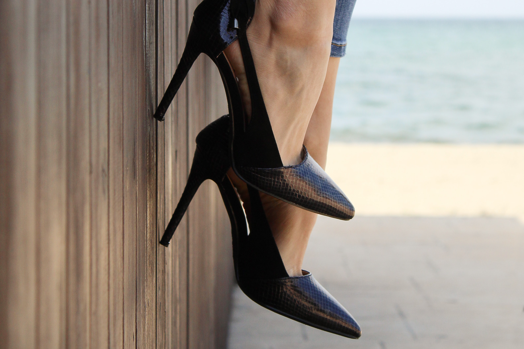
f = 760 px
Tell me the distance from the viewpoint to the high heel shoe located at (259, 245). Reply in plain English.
It's 26.4 in away.
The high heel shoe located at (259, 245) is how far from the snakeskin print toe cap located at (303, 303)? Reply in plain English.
Around 2.6 in, point to point.
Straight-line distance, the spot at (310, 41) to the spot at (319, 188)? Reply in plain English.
About 4.6 in, straight-line.
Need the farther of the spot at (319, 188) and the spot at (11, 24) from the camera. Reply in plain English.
The spot at (319, 188), it's more distant.
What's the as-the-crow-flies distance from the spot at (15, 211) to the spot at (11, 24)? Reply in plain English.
About 3.7 in.
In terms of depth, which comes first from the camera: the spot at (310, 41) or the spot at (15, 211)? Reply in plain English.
The spot at (15, 211) is in front.
